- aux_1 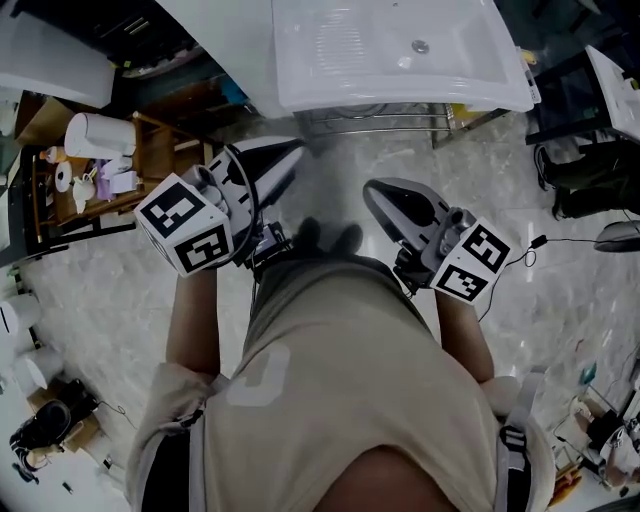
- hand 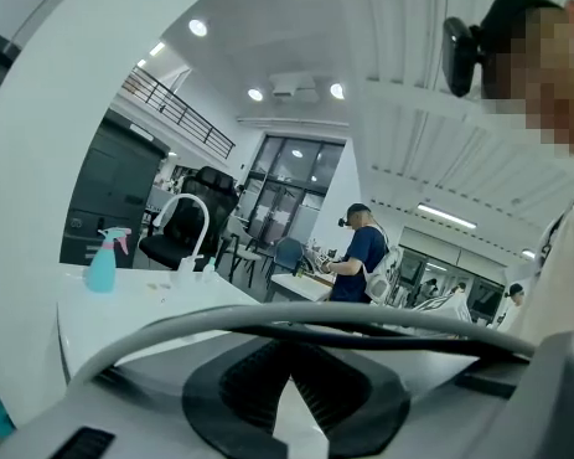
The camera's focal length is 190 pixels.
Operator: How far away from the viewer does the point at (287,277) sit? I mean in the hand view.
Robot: 5.4 feet from the camera.
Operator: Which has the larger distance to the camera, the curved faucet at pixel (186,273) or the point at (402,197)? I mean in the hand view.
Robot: Probably the point at (402,197).
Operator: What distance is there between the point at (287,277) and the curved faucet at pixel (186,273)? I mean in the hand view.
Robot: Roughly 3.6 feet in a straight line.
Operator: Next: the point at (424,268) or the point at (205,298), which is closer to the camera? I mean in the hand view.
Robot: Going with the point at (205,298).
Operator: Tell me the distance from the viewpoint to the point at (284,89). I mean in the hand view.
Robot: About 15.4 feet from the camera.
